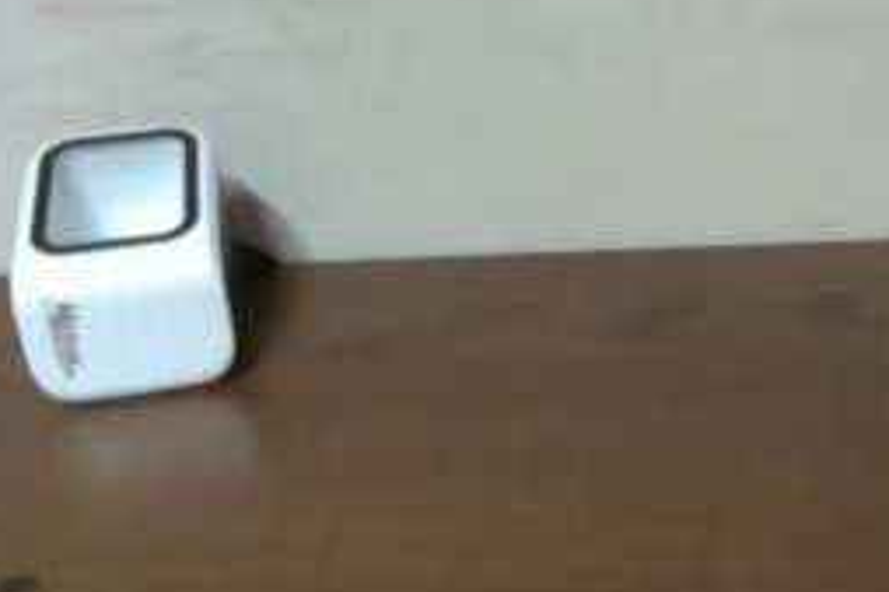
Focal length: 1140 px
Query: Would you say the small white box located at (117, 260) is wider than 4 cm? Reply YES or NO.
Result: YES
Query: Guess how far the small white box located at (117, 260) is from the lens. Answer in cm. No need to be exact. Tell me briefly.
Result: The small white box located at (117, 260) sits 47 cm from the camera.
